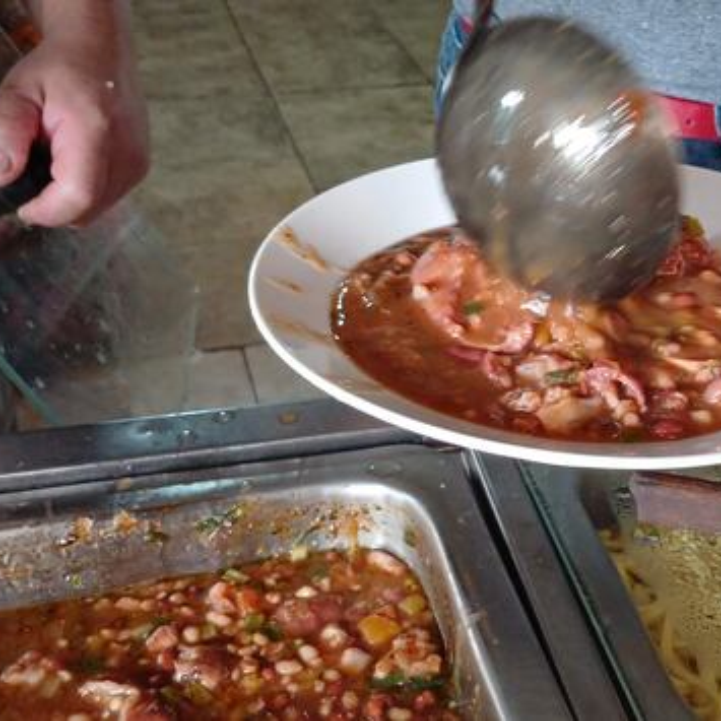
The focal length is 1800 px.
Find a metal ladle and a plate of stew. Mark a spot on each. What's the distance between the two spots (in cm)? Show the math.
Metal ladle: at (557, 161), depth ≈ 63.4 cm
Plate of stew: at (585, 362), depth ≈ 67.1 cm
Offset in the image plane ≈ 7.2 cm
Depth offset = 67.1 − 63.4 = 3.7 cm
Distance = √(offset in the image plane² + depth offset²) = √(7.2² + 3.7²) = 8.1 cm
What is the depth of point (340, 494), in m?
0.687
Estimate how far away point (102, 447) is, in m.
0.683
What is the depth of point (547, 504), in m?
0.680
